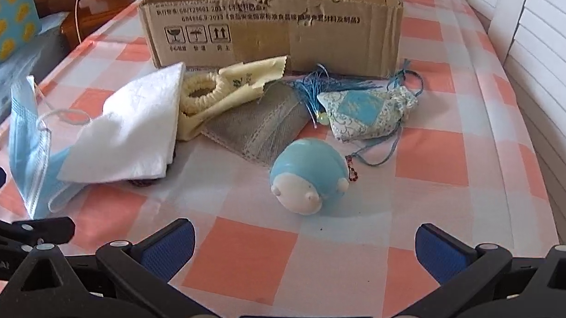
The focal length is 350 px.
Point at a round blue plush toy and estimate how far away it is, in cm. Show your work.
Position in the image: (308, 174)
Edges: (281, 204), (335, 150)
Apparent span = √((335 − 281)² + (204 − 150)²) = 76 px
True span ≈ 4.5 cm
Depth = focal length × true span ÷ apparent span = 350 × 4.5 ÷ 76 = 20.7 cm
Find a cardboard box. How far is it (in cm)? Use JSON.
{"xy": [316, 6], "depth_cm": 27.2}
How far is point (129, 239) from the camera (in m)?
0.20
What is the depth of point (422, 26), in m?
0.41
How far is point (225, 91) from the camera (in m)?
0.27
